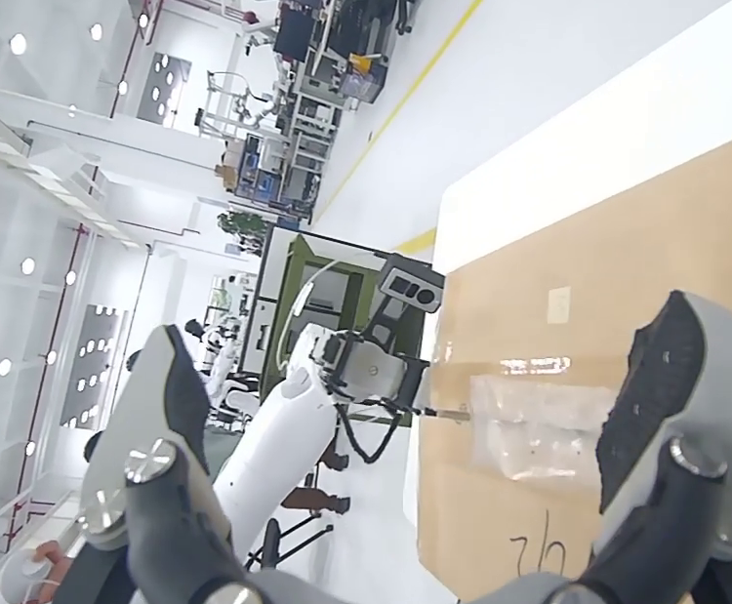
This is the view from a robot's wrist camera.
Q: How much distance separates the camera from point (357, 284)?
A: 2.03 metres
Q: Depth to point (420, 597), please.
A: 1.87 metres
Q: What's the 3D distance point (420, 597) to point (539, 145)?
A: 1.92 metres
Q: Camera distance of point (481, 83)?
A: 2.36 metres
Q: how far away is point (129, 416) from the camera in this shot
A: 0.10 metres
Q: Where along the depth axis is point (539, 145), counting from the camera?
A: 0.59 metres
